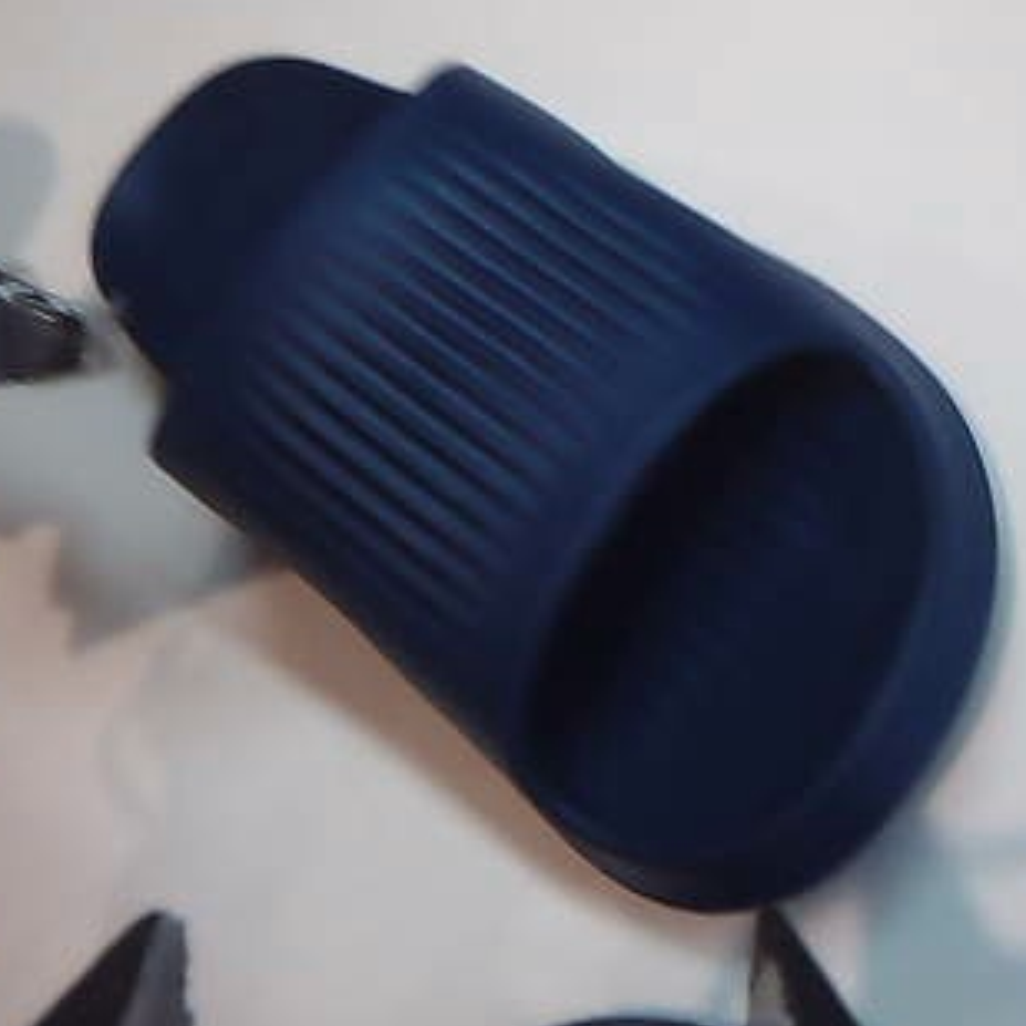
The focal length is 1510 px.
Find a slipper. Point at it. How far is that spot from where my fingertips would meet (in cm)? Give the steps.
Where the fingertips would meet: at (469, 944), depth ~ 9.6 cm
Slipper: at (476, 463), depth ~ 25.6 cm
Forward = object depth - fingertip depth = 25.6 - 9.6 = 16.0 cm
Right of the fingertips ~ -1.4 cm
Down from the fingertips ~ -1.9 cm
Total distance = sqrt(forward**2 + right**2 + down**2) = sqrt(16.0**2 + (-1.4)**2 + (-1.9)**2) = 16.2 cm
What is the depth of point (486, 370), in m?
0.262
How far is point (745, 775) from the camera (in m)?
0.244
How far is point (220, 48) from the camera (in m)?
0.464
